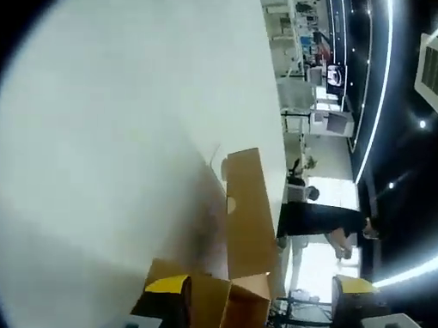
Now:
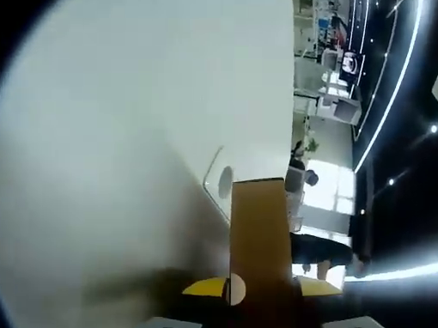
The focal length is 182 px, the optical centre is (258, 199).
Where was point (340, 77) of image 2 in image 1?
[327, 91]
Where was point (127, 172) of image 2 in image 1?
[128, 129]
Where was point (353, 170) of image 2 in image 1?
[354, 182]
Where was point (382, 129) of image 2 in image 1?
[376, 135]
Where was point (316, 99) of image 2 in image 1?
[308, 116]
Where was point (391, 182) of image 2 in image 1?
[391, 186]
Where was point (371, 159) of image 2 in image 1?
[369, 166]
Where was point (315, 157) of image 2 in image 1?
[315, 174]
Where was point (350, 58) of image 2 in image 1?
[334, 71]
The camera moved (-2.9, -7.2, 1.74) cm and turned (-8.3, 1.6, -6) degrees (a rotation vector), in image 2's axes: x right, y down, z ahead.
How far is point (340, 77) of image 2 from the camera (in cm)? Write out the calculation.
In image 1: (327, 91)
Lens distortion: too large to triangulate
Depth by eye ≈ 236.2 cm
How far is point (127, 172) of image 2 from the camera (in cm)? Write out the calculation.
In image 1: (128, 129)
Lens distortion: too large to triangulate
Depth by eye ≈ 8.6 cm
